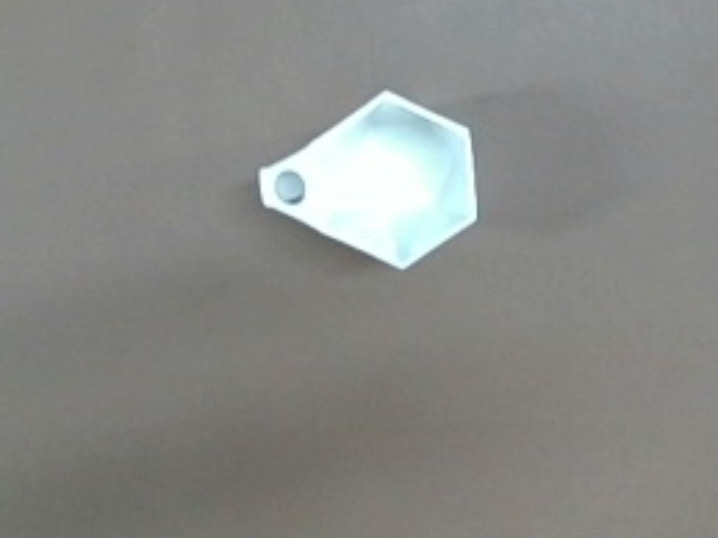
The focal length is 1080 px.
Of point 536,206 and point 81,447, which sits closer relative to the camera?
point 536,206

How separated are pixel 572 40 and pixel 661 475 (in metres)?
0.268

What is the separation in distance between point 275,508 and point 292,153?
0.218 metres

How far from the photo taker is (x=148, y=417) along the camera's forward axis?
2.193 feet

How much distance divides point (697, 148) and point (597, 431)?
18.0cm

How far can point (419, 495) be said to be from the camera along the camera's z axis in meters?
0.662

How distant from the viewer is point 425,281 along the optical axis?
636mm

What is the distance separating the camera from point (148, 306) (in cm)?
65.5

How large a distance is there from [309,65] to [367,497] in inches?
10.36

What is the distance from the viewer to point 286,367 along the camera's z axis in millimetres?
654

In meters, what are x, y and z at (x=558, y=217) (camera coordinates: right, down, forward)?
(0.118, -0.030, 0.620)

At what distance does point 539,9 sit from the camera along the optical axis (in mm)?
598

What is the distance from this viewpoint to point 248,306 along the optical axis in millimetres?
649

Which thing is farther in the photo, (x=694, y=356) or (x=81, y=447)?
(x=81, y=447)

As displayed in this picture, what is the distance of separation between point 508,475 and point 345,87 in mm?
253

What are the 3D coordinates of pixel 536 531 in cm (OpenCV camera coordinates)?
(11.0, 16.1, 65.9)

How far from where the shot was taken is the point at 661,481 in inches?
25.39

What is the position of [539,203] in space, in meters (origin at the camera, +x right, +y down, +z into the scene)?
(0.106, -0.038, 0.620)

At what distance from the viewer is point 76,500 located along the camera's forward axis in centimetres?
68.3

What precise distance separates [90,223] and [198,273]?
0.227 ft
